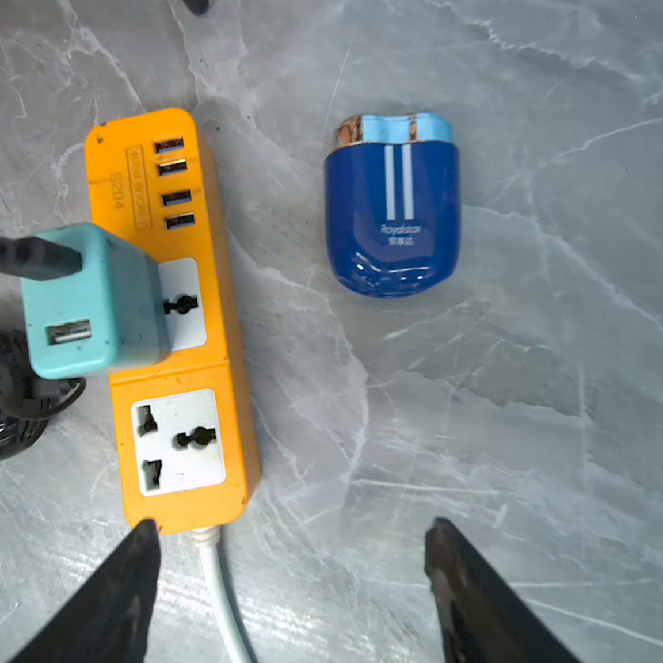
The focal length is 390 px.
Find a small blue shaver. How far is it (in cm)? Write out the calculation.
Pixel: (394, 222)
Opposite edges: (325, 207), (460, 203)
Span in the image = sqrt((460 - 325)**2 + (207 - 203)**2) = 135 px
Physical span ~ 5.4 cm
Distance from the camera = focal length * physical span / span in the image = 390 * 5.4 / 135 = 15.6 cm
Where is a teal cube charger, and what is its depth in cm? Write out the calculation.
Pixel: (89, 305)
Opposite edges: (84, 223), (102, 373)
Span in the image = sqrt((102 - 84)**2 + (373 - 223)**2) = 151 px
Physical span ~ 4.1 cm
Distance from the camera = focal length * physical span / span in the image = 390 * 4.1 / 151 = 10.6 cm
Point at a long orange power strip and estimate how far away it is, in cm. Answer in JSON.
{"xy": [172, 376], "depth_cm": 15.3}
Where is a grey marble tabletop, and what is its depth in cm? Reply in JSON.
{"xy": [590, 400], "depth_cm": 17.2}
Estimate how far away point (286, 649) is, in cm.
17.0
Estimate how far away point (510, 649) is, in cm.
6.1
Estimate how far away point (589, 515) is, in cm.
16.7
